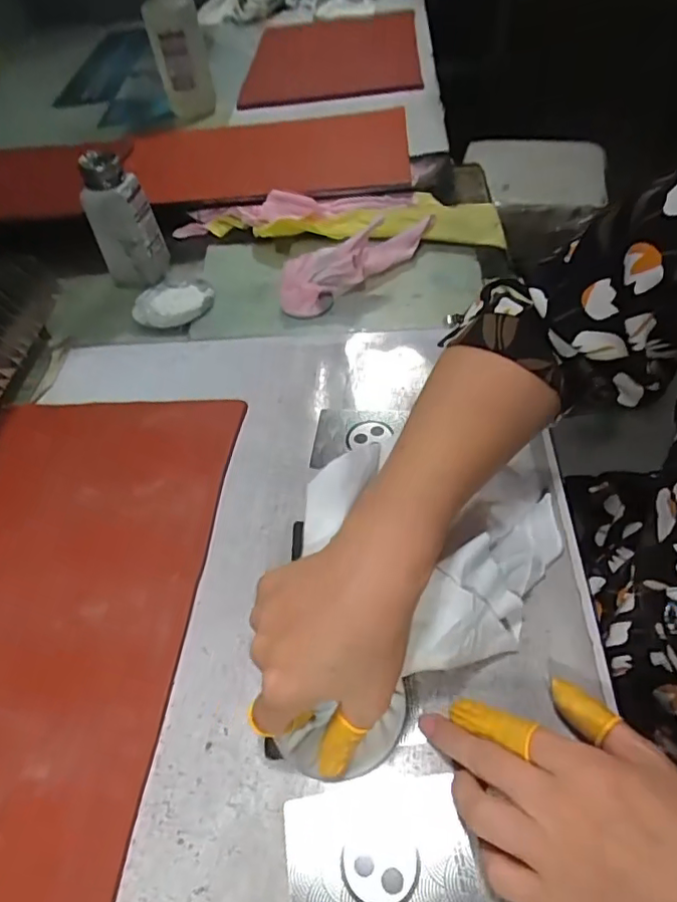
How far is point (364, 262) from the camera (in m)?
0.565
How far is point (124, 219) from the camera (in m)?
0.574
